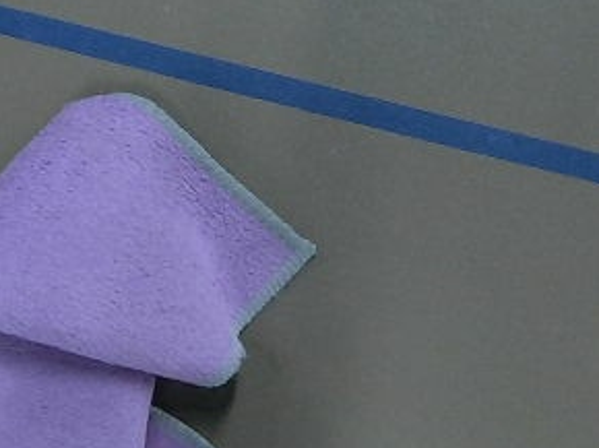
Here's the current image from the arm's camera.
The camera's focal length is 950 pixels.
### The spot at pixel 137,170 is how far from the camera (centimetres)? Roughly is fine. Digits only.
32

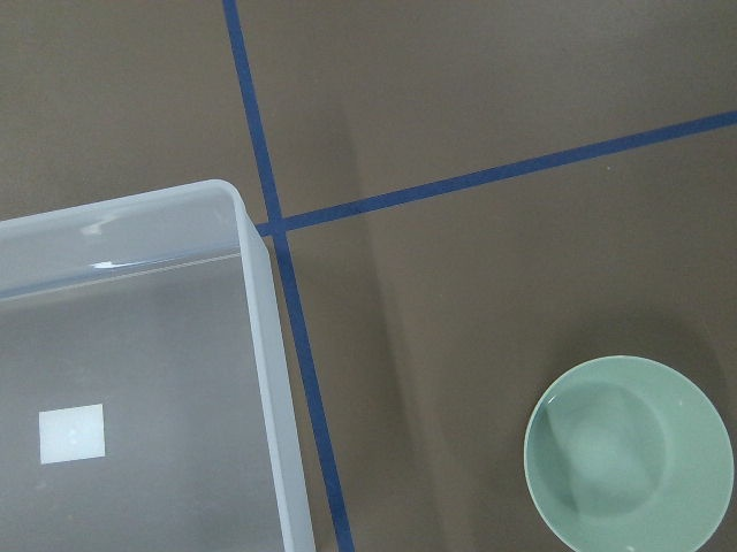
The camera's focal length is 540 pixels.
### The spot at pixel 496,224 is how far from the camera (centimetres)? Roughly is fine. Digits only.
38

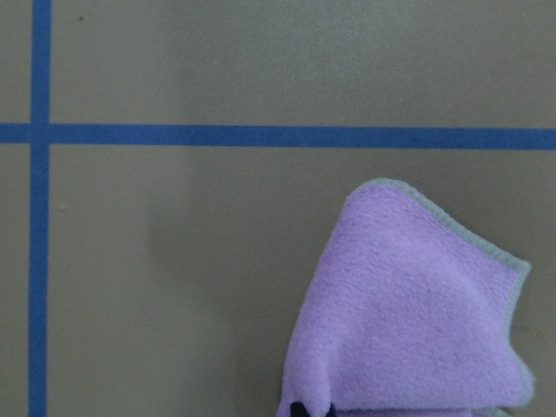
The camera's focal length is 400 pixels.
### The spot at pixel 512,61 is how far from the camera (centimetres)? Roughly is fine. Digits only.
19

